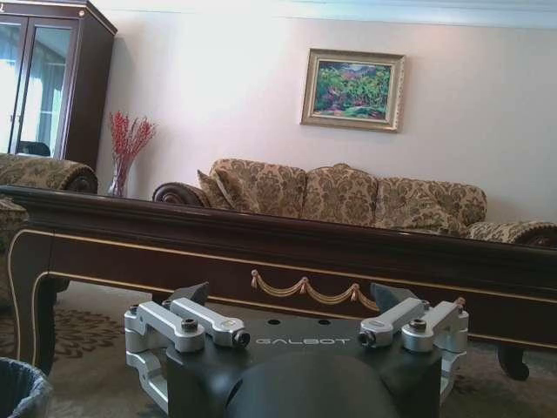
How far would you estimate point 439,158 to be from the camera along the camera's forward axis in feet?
8.935

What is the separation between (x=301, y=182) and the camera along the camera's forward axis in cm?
256.2

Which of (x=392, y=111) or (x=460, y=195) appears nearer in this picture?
(x=460, y=195)

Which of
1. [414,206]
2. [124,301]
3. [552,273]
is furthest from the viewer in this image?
[414,206]

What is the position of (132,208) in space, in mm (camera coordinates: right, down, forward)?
(-320, -5, 766)

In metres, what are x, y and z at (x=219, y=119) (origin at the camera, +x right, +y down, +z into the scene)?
(-0.474, -0.792, 2.952)

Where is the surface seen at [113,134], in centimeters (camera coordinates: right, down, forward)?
(-133.2, -63.4, 280.7)

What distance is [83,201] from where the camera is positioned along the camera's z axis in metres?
0.776

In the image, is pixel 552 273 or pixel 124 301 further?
pixel 124 301

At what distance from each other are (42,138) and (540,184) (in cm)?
398.5

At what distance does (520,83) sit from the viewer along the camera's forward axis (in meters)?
2.681

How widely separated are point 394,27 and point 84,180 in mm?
2653

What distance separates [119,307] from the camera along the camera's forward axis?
1622mm

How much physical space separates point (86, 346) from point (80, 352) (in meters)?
0.051

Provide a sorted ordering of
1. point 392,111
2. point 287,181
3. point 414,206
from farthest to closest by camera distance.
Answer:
point 392,111 > point 287,181 > point 414,206

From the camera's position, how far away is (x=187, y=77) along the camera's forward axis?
300.6cm

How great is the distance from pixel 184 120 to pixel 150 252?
2.429 m

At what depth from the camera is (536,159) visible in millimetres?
2630

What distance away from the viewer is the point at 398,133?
2775 mm

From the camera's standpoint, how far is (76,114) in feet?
8.928

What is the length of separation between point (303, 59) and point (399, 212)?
60.61 inches

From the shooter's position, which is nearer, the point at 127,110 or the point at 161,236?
the point at 161,236

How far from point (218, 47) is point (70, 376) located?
2.797 m
